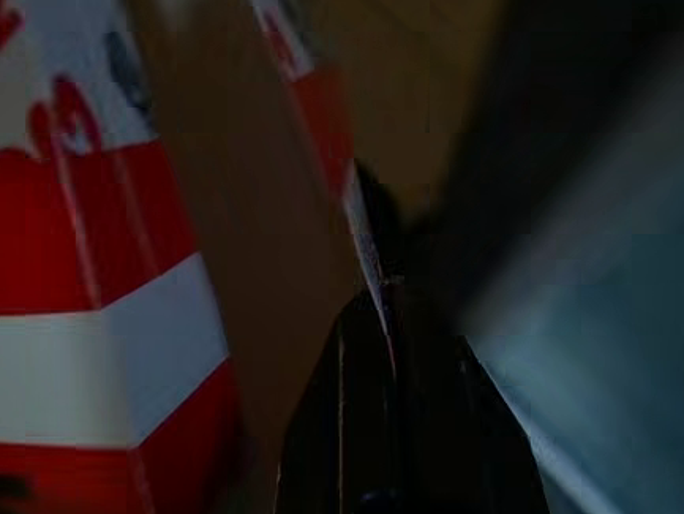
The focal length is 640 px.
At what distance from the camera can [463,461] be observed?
0.071 meters

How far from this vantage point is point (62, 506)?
9.9 centimetres

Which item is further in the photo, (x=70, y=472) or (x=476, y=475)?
(x=70, y=472)

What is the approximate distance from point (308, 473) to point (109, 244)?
0.134 ft

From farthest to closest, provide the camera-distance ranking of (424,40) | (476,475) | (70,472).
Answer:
(424,40) → (70,472) → (476,475)

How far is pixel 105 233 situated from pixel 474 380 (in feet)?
0.173

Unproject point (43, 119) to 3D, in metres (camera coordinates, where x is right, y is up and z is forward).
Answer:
(-0.038, 0.017, 0.078)

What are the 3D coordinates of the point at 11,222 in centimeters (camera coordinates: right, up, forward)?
(-4.4, 0.5, 8.3)

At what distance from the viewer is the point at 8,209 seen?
0.083 m

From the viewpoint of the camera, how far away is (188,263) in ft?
0.335

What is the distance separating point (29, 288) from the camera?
8.6 centimetres

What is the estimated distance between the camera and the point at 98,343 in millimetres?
88

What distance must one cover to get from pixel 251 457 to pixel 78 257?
0.049m

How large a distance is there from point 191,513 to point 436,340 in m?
0.046

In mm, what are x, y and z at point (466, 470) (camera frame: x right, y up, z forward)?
(13, -23, 70)

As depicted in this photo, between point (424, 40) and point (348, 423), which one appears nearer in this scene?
point (348, 423)

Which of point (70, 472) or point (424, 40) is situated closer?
point (70, 472)

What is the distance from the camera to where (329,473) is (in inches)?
2.84

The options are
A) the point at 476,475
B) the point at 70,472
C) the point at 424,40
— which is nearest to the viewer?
the point at 476,475

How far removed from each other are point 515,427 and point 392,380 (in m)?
0.015

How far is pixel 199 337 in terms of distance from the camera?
10.5 cm

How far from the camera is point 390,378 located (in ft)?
0.268
